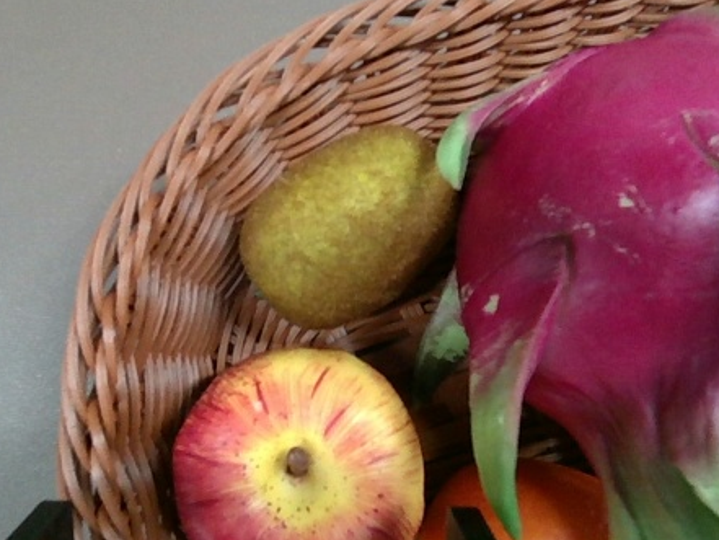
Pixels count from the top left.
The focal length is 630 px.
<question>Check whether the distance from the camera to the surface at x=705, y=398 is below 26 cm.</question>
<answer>Yes.</answer>
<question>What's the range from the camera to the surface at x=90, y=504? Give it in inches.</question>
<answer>Approx. 6.1 in.</answer>
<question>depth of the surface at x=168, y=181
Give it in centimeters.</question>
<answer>Approx. 16.8 cm.</answer>
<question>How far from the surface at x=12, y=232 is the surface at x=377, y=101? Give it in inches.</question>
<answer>Approx. 5.4 in.</answer>
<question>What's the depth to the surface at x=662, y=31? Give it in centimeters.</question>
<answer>Approx. 18.0 cm.</answer>
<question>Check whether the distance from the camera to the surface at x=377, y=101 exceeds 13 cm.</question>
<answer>Yes.</answer>
